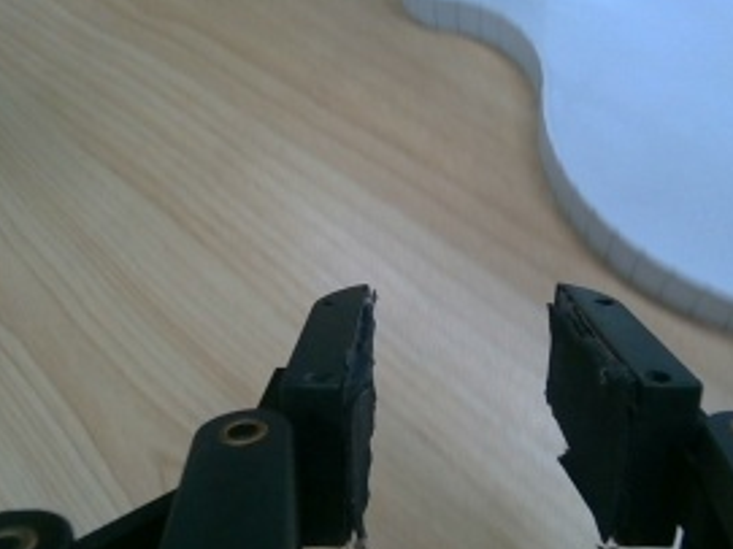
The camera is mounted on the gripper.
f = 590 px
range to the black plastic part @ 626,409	9 cm
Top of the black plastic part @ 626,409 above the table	8 cm
